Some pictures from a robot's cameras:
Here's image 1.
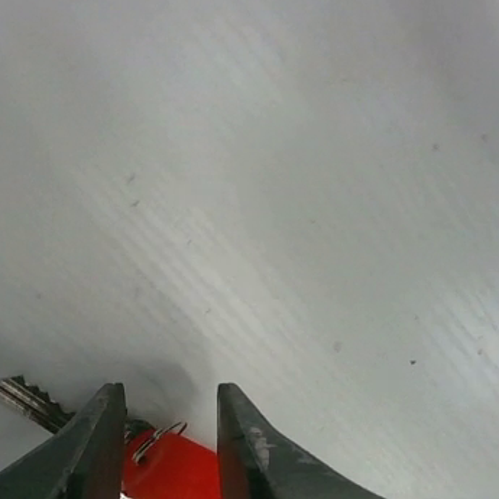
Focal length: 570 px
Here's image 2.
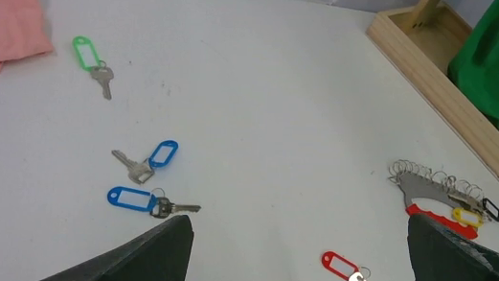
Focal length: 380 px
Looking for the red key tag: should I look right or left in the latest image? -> Right
